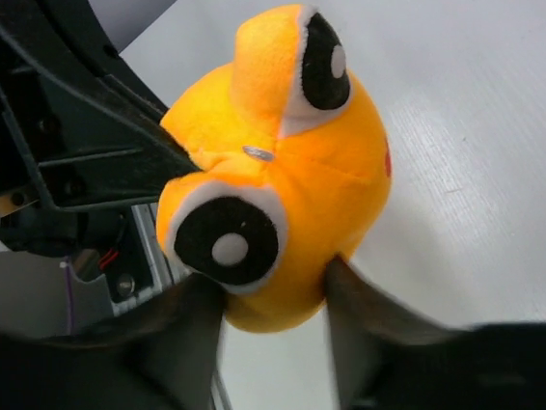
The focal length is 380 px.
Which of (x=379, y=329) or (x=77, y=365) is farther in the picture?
(x=379, y=329)

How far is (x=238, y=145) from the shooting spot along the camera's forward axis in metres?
0.119

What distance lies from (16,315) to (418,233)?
628 millimetres

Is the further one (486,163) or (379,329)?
(486,163)

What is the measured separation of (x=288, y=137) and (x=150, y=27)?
0.536m

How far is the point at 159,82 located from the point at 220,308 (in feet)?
1.577

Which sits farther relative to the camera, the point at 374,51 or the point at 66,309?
the point at 66,309

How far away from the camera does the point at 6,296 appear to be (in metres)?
0.641

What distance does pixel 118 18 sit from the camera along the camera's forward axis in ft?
1.881

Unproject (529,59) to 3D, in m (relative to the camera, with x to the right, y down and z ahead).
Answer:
(0.221, -0.126, 0.317)

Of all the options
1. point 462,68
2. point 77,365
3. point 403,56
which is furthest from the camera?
point 403,56

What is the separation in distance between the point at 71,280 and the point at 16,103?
0.475 meters

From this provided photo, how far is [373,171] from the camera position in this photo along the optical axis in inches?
4.90

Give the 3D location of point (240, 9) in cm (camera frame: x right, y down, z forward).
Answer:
(-4.0, -24.6, 48.0)

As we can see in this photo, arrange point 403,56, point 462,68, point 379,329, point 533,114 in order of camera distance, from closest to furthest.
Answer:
point 379,329 → point 533,114 → point 462,68 → point 403,56

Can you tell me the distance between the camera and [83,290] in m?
0.552

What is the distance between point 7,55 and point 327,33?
131 mm

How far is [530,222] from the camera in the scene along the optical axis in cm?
30.1

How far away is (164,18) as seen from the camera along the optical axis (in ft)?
1.795

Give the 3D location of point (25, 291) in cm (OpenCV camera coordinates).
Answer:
(-39.4, 13.9, 61.8)

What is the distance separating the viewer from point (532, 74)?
12.37 inches

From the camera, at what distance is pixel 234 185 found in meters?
0.111

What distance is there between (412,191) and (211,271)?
28.3cm
